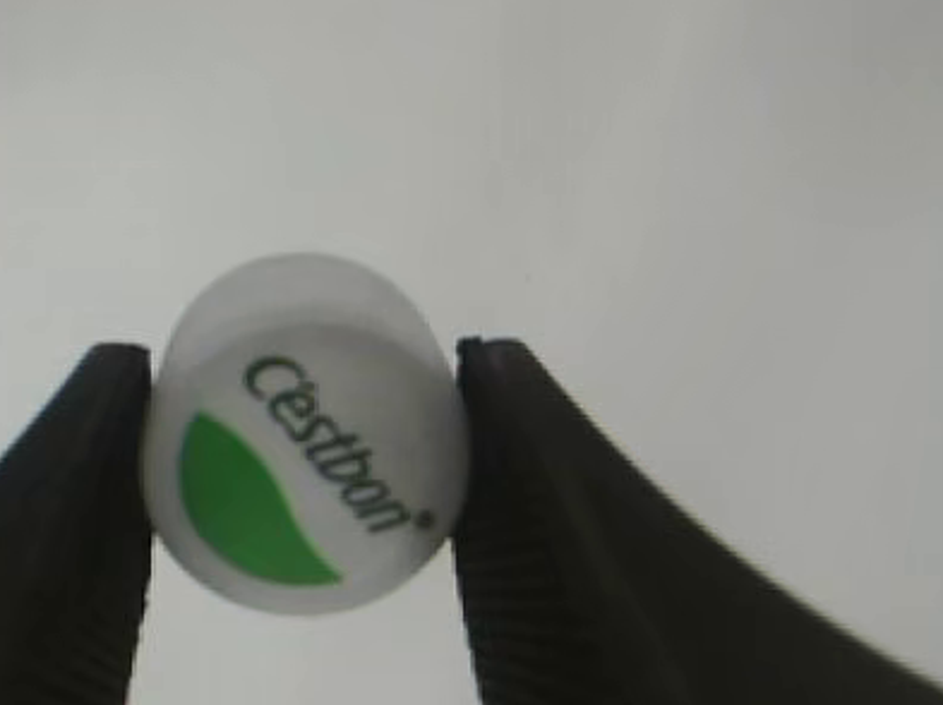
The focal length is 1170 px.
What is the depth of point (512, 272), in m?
0.278
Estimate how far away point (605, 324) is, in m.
0.283
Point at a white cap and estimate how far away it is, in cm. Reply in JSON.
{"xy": [305, 464], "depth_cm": 10.1}
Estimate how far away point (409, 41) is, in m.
0.261
